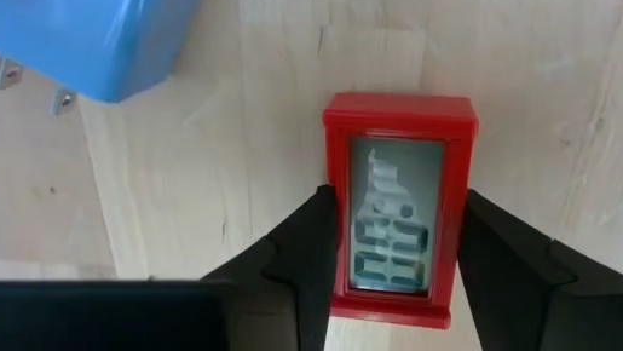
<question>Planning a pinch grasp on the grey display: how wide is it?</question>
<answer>22 mm</answer>
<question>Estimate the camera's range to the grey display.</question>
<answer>95 mm</answer>
